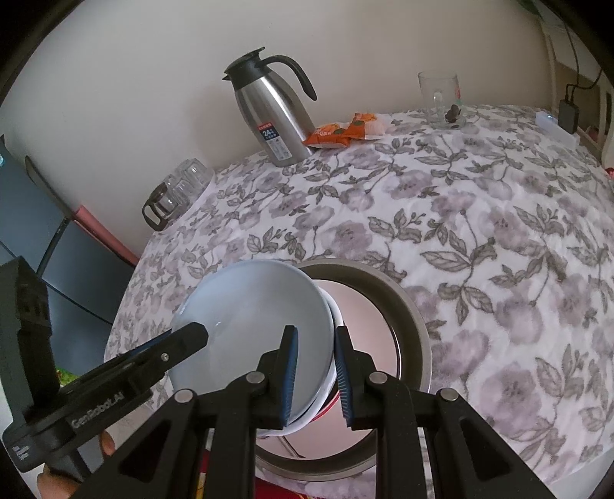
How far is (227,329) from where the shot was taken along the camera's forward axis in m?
0.160

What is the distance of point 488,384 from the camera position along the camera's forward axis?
0.501ft

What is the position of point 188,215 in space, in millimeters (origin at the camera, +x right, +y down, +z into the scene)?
(-362, -164, 615)

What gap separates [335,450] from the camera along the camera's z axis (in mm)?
154

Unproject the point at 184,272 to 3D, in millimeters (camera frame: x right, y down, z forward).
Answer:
(-273, 3, 454)

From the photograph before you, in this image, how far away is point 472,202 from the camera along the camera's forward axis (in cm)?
25.3

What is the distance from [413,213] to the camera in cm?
28.8

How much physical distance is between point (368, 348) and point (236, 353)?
11.4 centimetres

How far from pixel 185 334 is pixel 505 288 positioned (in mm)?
294

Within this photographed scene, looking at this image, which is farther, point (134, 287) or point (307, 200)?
point (134, 287)

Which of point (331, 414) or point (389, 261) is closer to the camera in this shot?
point (331, 414)

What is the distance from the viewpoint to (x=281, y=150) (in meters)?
0.462

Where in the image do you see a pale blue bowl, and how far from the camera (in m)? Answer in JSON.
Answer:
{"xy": [253, 330], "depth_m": 0.155}

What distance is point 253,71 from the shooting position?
33.0 cm

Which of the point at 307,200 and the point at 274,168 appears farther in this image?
the point at 274,168

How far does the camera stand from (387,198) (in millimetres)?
320

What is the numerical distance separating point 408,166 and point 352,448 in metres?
0.385

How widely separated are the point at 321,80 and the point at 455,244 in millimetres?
508
